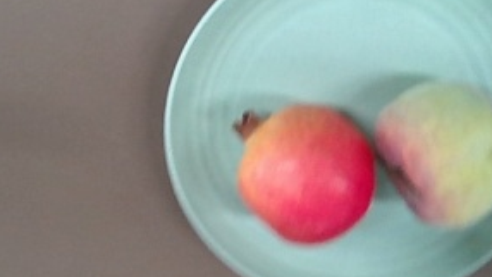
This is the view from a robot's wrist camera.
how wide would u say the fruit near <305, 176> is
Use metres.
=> 0.076 m
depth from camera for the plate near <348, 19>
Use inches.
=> 15.3 in
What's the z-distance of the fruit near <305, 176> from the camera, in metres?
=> 0.354 m
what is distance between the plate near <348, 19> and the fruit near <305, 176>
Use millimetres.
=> 99 mm
